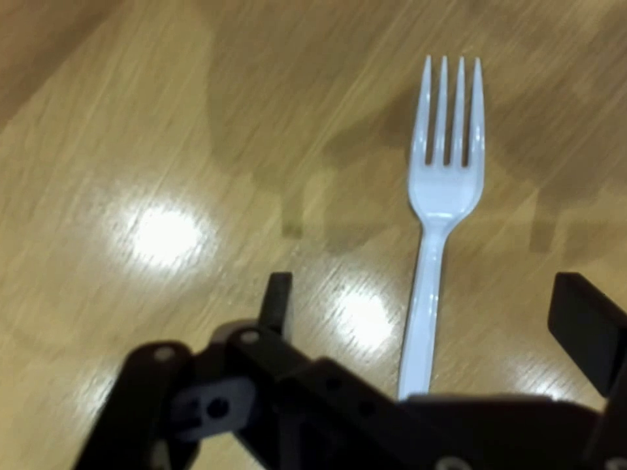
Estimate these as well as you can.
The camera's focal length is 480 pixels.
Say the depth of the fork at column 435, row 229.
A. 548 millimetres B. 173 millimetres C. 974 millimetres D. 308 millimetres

B.

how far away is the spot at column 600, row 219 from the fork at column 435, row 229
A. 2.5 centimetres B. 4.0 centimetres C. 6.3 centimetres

C.

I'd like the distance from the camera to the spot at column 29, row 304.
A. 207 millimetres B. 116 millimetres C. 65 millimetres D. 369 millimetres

A.

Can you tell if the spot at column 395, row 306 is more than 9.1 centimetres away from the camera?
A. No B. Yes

B.

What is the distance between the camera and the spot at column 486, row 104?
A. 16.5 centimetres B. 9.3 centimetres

A.

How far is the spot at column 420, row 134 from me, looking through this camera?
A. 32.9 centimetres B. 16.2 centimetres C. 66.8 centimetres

B.

